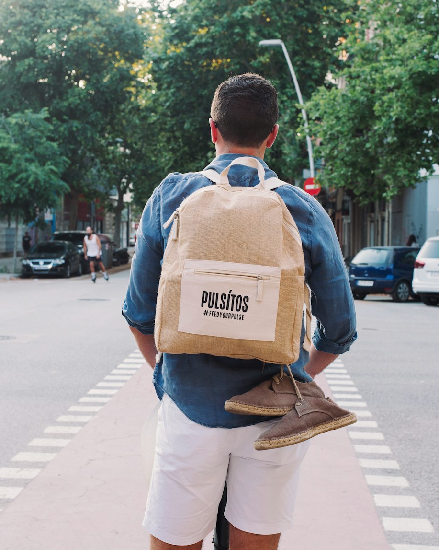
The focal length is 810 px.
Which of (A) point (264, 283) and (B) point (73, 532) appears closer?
(A) point (264, 283)

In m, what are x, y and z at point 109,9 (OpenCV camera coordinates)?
(-4.94, -11.92, 36.24)

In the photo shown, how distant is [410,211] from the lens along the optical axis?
1278 inches

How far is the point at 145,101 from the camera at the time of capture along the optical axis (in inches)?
1581

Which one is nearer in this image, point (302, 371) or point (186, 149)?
point (302, 371)

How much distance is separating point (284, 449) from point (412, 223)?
30726 mm

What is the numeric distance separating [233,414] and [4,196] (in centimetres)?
2878

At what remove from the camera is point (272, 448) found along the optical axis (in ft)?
6.81

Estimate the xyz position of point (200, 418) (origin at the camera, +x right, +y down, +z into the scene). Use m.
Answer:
(-0.05, 0.38, 2.14)

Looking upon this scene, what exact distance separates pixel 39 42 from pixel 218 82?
315 inches

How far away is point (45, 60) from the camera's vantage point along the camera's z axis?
3539cm

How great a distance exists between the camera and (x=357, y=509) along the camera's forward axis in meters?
4.30

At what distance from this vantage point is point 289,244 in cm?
207

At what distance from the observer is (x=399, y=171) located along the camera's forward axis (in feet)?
74.8

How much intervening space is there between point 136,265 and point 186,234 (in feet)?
1.20

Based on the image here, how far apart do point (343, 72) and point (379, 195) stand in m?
4.14

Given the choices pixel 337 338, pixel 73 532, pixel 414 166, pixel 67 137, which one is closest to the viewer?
pixel 337 338

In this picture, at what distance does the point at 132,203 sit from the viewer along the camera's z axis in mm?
57454

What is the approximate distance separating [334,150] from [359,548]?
2264 centimetres

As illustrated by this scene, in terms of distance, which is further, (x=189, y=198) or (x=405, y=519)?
(x=405, y=519)

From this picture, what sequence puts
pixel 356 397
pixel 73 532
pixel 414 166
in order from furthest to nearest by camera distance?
1. pixel 414 166
2. pixel 356 397
3. pixel 73 532

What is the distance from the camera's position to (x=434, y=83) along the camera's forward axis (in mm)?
22513

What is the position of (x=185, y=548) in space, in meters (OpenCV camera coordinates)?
(-0.09, 0.74, 2.20)
